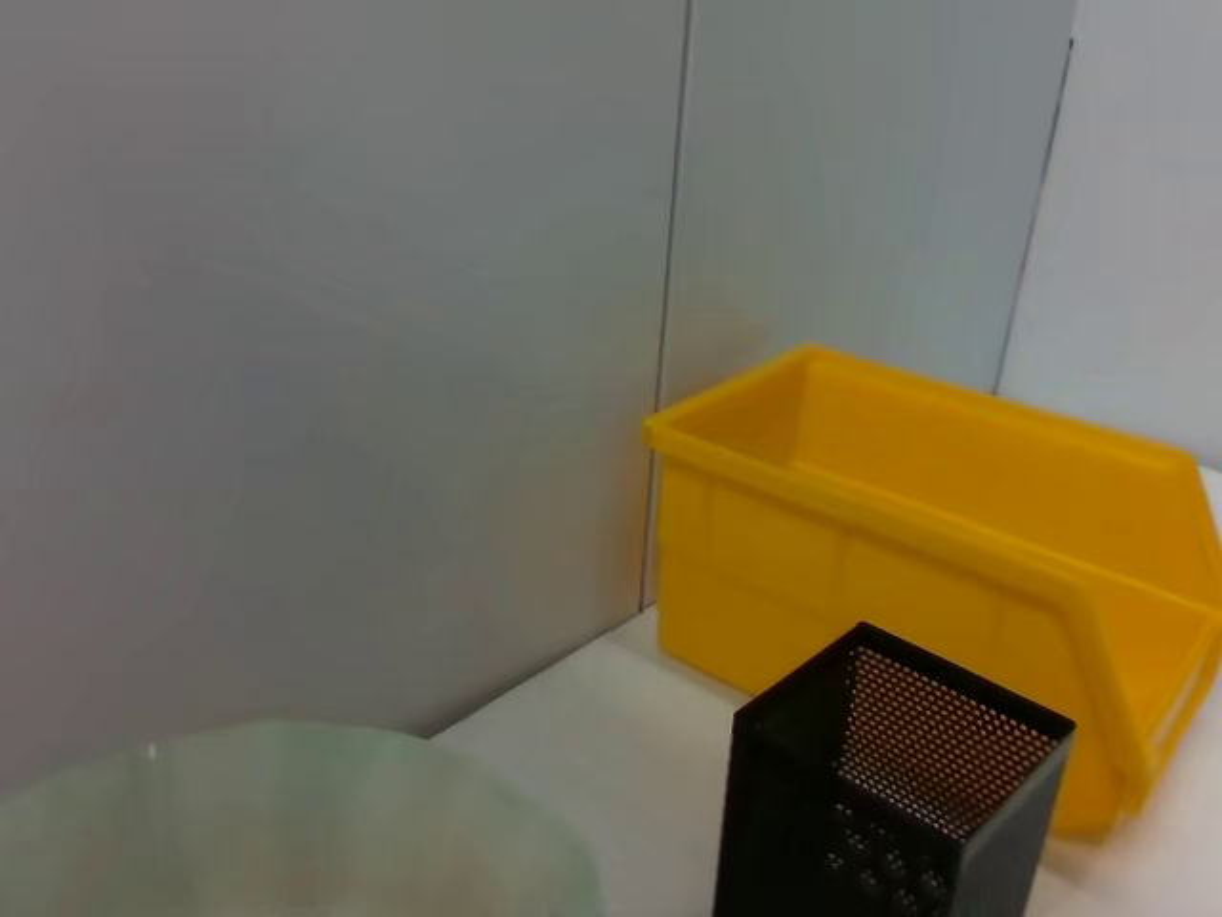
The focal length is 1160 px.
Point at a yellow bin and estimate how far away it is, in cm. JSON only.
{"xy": [917, 497], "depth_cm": 57.2}
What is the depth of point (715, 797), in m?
0.458
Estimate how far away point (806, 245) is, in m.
0.599
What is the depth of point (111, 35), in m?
0.303
